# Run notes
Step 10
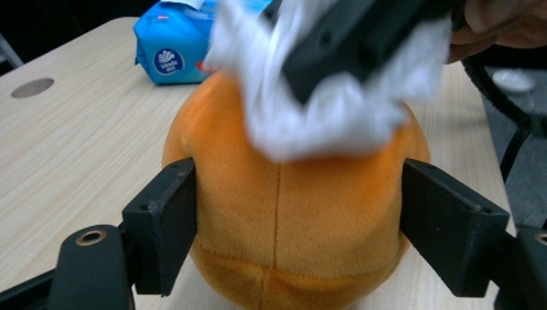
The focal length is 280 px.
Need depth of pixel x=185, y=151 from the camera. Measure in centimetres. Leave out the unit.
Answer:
8.9
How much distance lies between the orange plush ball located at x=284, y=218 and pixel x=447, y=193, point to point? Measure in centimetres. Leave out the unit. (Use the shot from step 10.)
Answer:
4.3
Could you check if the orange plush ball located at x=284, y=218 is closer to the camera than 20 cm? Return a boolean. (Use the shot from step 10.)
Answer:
true
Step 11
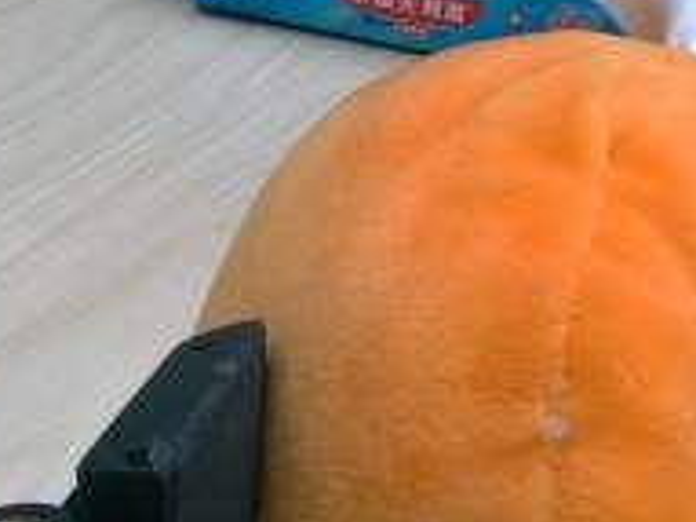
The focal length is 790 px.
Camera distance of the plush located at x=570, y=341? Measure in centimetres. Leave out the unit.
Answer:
7.8
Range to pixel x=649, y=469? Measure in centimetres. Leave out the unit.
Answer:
7.3
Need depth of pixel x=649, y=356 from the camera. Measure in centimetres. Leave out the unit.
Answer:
7.7
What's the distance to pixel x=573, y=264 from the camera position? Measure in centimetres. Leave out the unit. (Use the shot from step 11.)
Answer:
8.1
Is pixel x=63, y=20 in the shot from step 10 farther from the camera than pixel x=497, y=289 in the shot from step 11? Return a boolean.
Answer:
true
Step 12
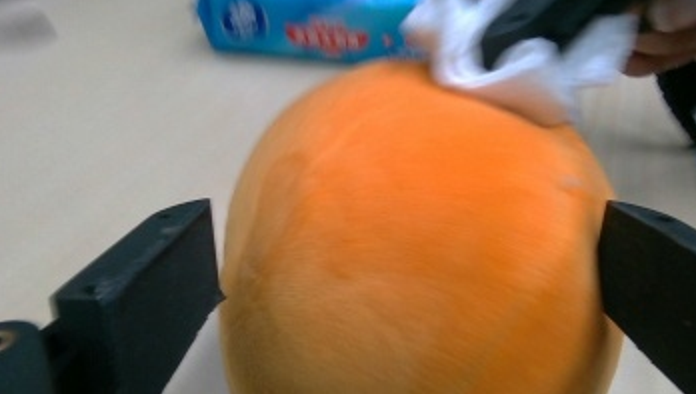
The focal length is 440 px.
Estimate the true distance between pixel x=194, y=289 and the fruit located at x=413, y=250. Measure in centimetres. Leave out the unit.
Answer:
4.4
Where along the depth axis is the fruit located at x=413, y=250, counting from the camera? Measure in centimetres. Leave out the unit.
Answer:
9.1
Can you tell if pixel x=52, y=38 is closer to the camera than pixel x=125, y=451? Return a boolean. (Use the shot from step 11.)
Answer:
false
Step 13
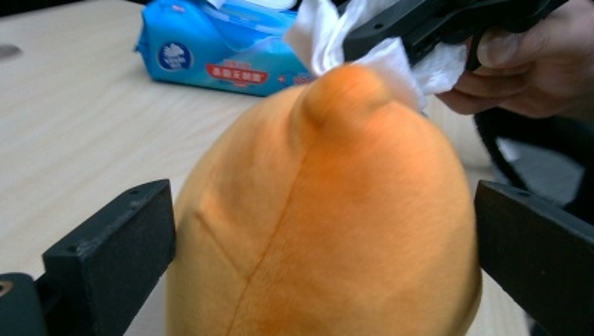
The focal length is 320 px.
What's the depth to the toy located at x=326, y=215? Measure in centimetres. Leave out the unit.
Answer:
7.1
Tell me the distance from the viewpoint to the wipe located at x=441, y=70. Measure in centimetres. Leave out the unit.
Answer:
11.6
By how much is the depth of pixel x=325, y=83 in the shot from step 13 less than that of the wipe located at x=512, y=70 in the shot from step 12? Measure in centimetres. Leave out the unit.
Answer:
3.2
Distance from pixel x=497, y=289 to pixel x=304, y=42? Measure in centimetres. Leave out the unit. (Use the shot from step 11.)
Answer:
28.4
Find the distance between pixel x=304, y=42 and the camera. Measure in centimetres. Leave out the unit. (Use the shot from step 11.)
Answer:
34.7
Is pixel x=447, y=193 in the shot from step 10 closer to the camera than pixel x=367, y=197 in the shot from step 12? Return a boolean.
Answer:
true
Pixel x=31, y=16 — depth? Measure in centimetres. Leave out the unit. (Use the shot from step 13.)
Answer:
41.9
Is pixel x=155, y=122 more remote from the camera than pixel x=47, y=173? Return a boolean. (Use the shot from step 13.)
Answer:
true
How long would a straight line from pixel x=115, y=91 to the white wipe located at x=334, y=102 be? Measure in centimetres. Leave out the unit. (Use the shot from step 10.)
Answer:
34.9
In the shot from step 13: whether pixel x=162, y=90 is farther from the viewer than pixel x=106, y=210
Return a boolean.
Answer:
true
